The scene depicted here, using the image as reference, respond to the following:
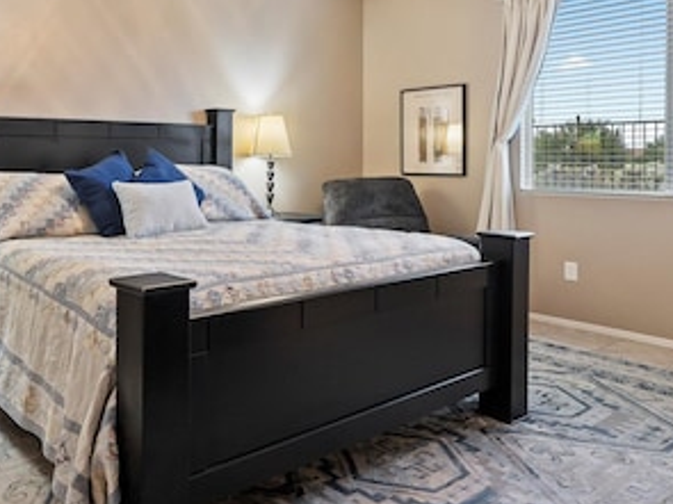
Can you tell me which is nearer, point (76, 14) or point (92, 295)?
point (92, 295)

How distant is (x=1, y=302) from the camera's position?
2.36m

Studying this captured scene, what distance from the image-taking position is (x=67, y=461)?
1770mm

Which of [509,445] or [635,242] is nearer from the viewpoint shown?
[509,445]

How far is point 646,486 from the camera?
8.77 feet

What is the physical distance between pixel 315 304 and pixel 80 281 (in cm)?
78

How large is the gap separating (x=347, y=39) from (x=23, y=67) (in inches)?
122

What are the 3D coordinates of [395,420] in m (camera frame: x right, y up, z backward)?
(0.18, -0.61, -2.57)

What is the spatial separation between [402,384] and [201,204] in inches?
64.8

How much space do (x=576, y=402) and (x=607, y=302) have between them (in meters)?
1.49

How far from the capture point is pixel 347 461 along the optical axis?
2.60m

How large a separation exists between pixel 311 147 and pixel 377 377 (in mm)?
3237

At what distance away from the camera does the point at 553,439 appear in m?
2.99

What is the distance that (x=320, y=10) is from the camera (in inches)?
207

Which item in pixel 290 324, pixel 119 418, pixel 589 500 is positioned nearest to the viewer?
pixel 119 418

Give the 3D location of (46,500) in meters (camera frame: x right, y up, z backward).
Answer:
(-1.00, -0.85, -2.08)

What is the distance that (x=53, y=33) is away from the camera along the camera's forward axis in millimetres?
3457

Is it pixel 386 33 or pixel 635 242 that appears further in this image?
pixel 386 33

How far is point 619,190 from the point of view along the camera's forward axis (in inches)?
182

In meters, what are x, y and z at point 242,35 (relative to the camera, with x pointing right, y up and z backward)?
(-0.74, 1.71, -4.65)

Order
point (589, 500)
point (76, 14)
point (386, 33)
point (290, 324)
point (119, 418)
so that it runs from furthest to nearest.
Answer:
point (386, 33), point (76, 14), point (589, 500), point (290, 324), point (119, 418)

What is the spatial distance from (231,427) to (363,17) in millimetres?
4658

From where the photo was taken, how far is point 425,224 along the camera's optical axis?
202 inches
